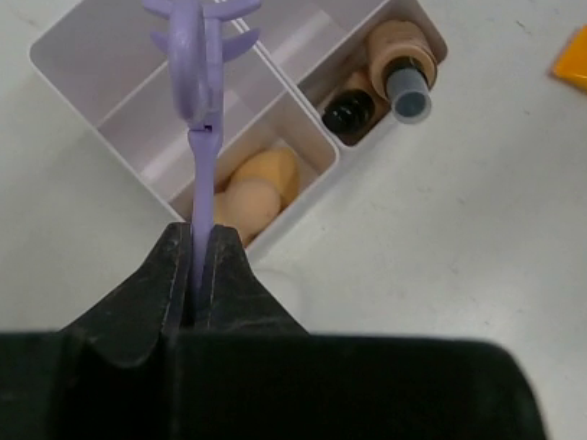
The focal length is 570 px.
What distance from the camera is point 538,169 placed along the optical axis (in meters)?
0.413

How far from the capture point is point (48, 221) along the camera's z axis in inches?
15.11

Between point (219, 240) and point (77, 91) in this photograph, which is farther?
point (77, 91)

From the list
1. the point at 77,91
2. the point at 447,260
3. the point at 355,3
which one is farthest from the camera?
the point at 447,260

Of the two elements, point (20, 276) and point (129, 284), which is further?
point (20, 276)

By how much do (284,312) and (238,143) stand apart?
0.776 ft

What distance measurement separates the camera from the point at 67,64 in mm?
278

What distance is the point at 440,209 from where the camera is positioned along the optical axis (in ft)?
1.327

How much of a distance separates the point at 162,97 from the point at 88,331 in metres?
0.253

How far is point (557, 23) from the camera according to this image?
0.430 metres

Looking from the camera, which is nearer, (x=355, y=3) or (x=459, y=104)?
(x=355, y=3)

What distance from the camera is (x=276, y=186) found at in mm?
347

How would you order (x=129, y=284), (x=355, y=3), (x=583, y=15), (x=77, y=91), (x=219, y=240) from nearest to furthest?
1. (x=129, y=284)
2. (x=219, y=240)
3. (x=77, y=91)
4. (x=355, y=3)
5. (x=583, y=15)

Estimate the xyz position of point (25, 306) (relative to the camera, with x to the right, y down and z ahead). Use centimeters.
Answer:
(-18.4, 6.0, 37.5)

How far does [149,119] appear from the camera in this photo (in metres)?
0.316

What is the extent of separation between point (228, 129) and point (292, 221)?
3.08 inches

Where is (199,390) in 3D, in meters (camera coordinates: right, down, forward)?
(-0.006, 0.010, 0.033)

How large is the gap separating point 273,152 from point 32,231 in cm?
18.0

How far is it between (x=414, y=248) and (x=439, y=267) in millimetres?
20

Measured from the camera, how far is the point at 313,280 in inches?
15.42

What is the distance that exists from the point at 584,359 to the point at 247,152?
0.258 metres

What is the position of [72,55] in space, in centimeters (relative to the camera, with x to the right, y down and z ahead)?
(-11.5, -8.6, 27.9)

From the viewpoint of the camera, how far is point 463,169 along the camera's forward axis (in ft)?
1.344
